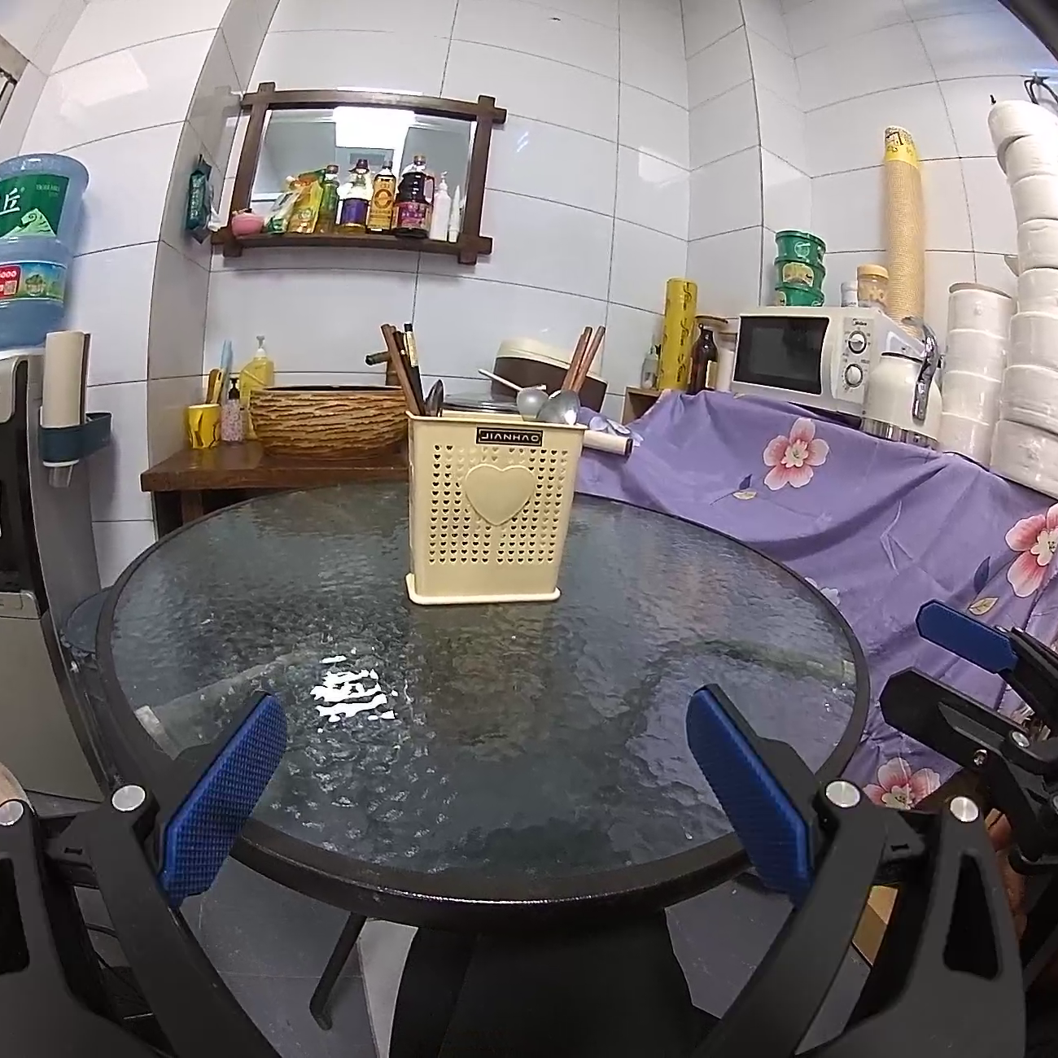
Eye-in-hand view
Let me know whether the cream-yellow perforated plastic utensil holder at (493,505) exceeds 6 centimetres in width. -> yes
Give me the range from the camera to the cream-yellow perforated plastic utensil holder at (493,505). A rough figure will do. -> 40 centimetres
Which would the camera see as farther away: the white microwave at (807,353) or the round table at (358,822)? -> the white microwave
